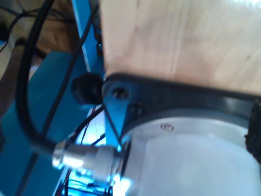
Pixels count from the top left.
how far the metal connector at pixel (x=81, y=157) from the wooden board at pixel (x=179, y=36)
Give it in cm. Answer in a sentence.
The estimated distance from the wooden board at pixel (x=179, y=36) to the metal connector at pixel (x=81, y=157) is 10.7 cm.
distance camera the black base plate at pixel (x=171, y=96)
Give it in cm. Answer in a sentence.
The range from the camera to the black base plate at pixel (x=171, y=96) is 14.4 cm.
Give me the depth of the wooden board at pixel (x=179, y=36). Give it in cm. Answer in a sentence.
The range from the camera to the wooden board at pixel (x=179, y=36) is 11.9 cm.
Am I right that the surface at (x=56, y=9) is closer to the camera than the surface at (x=110, y=171), or not?
Nope
The surface at (x=110, y=10) or the metal connector at pixel (x=81, y=157), farther from camera? Answer in a sentence.
Of the surface at (x=110, y=10) and the metal connector at pixel (x=81, y=157), the one with the larger depth is the metal connector at pixel (x=81, y=157).
camera to the surface at (x=220, y=129) distance pls
Give it in cm. Answer in a sentence.
The camera is separated from the surface at (x=220, y=129) by 15.6 cm.
